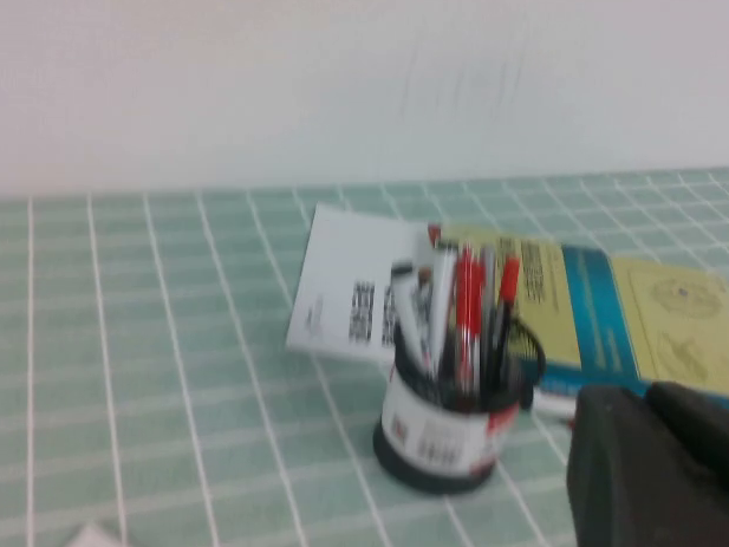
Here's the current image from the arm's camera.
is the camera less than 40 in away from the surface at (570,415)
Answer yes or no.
yes
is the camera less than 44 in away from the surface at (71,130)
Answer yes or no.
yes
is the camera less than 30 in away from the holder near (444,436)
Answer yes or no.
yes
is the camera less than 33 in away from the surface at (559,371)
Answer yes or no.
yes
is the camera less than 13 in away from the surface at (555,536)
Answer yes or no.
no
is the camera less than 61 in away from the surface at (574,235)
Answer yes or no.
yes
